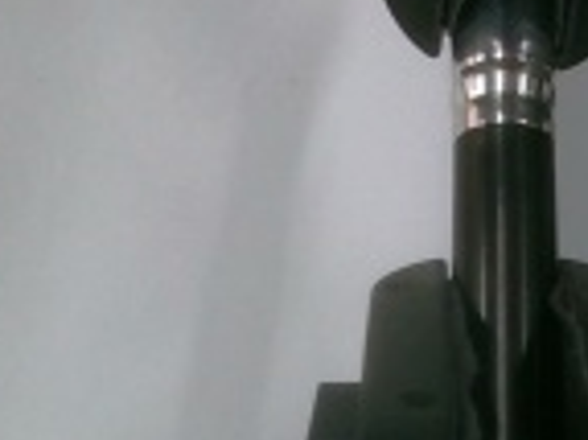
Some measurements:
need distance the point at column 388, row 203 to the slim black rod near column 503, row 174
around 0.090 m

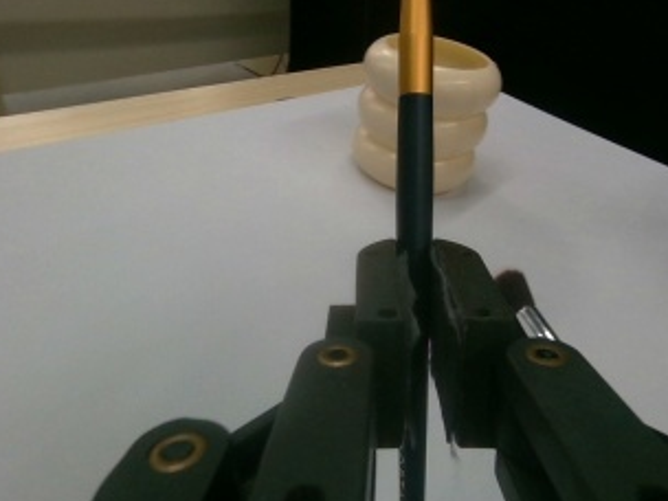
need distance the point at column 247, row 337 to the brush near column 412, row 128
around 0.181 m

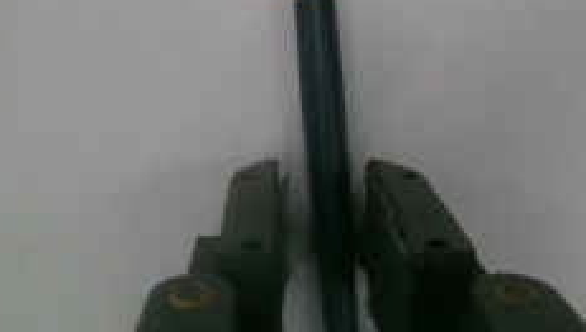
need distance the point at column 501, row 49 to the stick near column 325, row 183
around 0.048 m

